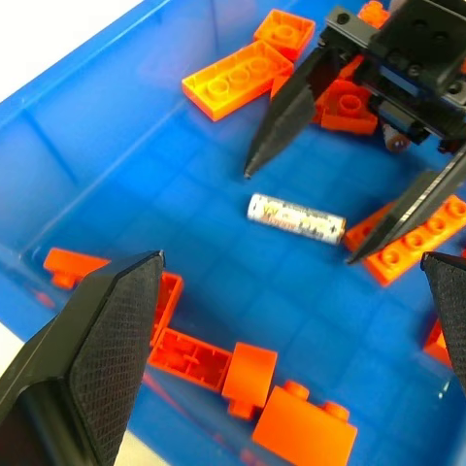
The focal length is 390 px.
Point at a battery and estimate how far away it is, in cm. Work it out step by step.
Location: (324, 227)
Endpoints: (250, 205), (344, 232)
Size in pixels = sqrt((344 - 250)^2 + (232 - 205)^2) = 98 px
Real size ≈ 4.8 cm
Depth = focal length * real size / size in pixels = 390 * 4.8 / 98 = 19.1 cm
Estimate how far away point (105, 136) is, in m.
0.196
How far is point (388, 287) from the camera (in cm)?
18.2
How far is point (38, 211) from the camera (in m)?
0.184
